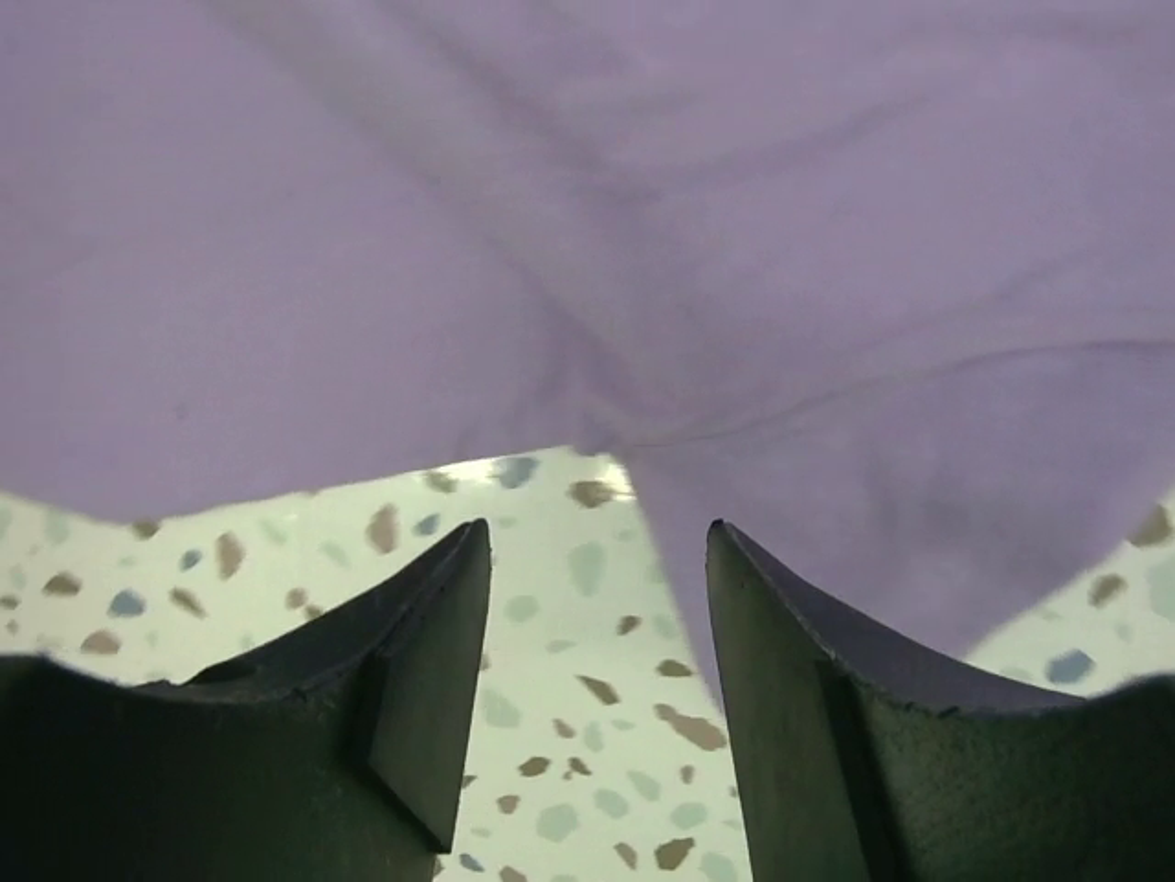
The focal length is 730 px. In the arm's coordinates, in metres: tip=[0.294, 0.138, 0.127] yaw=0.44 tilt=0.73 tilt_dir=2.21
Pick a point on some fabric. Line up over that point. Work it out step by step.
Fabric: at (830, 261)
Where the gripper would land: (653, 451)
Error right in the picture ≈ 0.059 m
Error up in the picture ≈ 0.066 m
Picture right, in the arm's axes = (cos(yaw), sin(yaw)) = (cos(0.44), sin(0.44)) = (0.905, 0.426)
Picture up, in the arm's axes = (-sin(yaw), cos(yaw)) = (-0.426, 0.905)
Move = error right × picture right + error up × picture up = 0.059 × (0.905, 0.426) + 0.066 × (-0.426, 0.905) = (0.025, 0.085) m
Target = tip + move = (0.294, 0.138) + (0.025, 0.085) = (0.319, 0.223) m
Distance to move = √(0.025² + 0.085²) = 0.089 m
Lined up before the move (within 0.02 m)? 0.089 ≥ 0.02, so no
